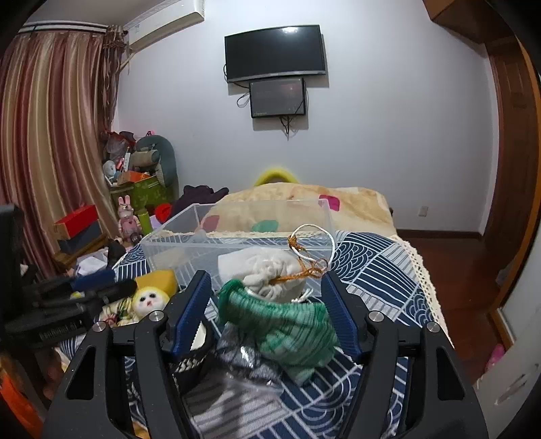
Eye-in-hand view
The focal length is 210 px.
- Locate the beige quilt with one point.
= (361, 209)
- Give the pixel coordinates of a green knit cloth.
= (284, 327)
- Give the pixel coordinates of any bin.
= (236, 236)
